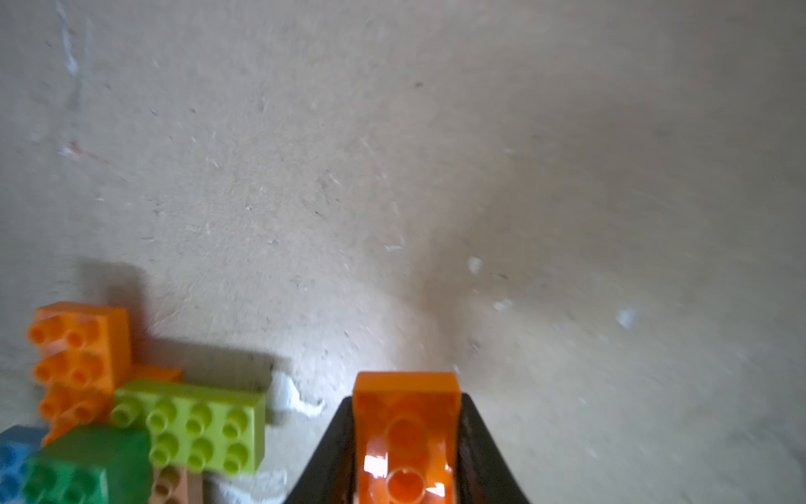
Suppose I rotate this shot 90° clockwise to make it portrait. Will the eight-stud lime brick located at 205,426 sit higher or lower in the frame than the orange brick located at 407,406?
Higher
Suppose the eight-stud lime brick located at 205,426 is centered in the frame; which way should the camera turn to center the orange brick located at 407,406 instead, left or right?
Right
